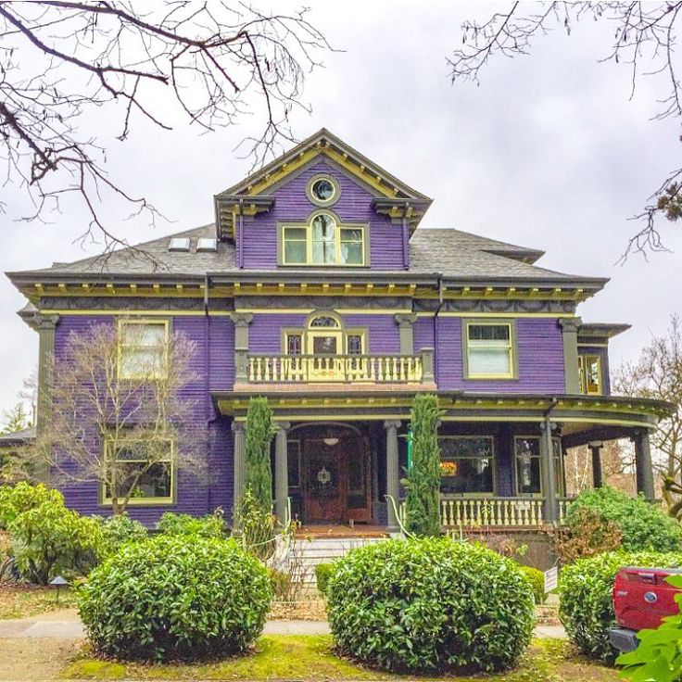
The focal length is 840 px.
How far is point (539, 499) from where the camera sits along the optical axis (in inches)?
746

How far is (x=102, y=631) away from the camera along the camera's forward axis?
838cm

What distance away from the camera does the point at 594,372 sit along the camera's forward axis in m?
23.7

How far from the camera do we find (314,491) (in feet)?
69.8

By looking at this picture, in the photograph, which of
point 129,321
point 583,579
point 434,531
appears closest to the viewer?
point 583,579

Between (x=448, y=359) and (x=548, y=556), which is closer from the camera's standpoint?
(x=548, y=556)

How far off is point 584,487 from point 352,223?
8.87m

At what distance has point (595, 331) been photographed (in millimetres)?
23594

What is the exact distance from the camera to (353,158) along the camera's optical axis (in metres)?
22.1

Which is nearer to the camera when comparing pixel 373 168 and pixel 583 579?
pixel 583 579

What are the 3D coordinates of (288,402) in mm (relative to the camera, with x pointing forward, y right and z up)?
(18484, -1154, -1358)

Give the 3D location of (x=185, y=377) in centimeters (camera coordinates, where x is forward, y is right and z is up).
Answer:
(2047, -379, -89)

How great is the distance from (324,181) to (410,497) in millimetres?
9153

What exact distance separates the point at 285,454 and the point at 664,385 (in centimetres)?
2060

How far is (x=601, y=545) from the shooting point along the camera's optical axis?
17297 millimetres

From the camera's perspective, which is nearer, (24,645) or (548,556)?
(24,645)

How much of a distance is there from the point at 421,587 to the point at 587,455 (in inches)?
1402

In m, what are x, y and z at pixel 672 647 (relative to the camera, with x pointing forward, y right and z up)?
(2.39, 0.94, -0.87)

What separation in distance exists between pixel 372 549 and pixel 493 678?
1.80m

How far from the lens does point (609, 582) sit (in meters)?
9.01

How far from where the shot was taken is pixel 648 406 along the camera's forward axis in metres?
20.7

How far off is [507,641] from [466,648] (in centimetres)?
42

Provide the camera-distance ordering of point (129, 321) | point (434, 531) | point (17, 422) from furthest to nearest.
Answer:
point (17, 422) → point (129, 321) → point (434, 531)
